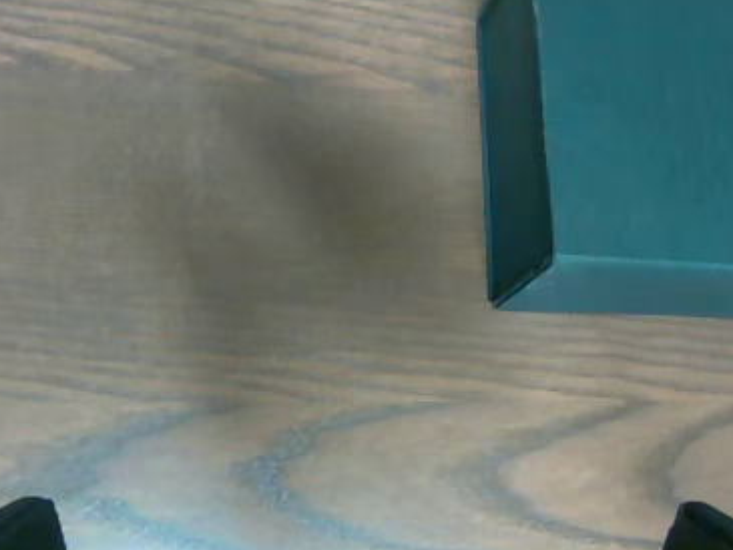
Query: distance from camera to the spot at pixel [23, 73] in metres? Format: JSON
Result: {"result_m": 0.349}
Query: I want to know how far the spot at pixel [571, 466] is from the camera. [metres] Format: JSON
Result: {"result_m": 0.336}
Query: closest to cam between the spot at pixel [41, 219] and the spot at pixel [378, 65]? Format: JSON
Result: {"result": "spot at pixel [41, 219]"}
